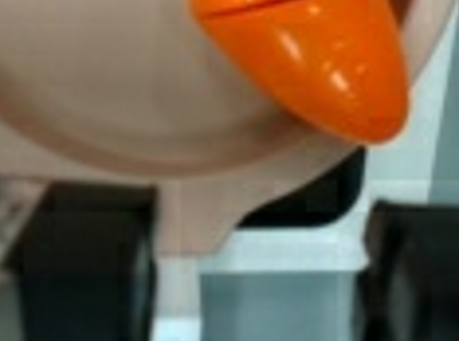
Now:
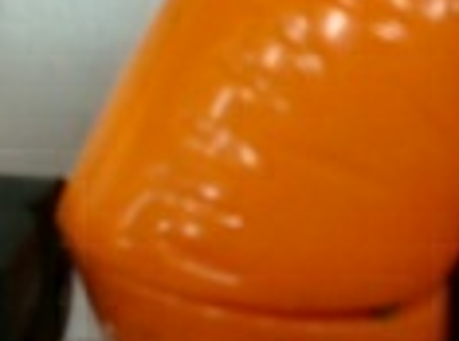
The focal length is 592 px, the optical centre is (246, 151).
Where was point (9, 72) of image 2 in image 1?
out of view
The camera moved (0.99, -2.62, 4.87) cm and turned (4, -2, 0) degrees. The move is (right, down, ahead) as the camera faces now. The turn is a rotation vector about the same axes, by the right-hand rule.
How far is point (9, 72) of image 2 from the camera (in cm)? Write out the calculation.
Same point in image 1: out of view, so can't triangulate
Estimated depth ≈ 8.5 cm
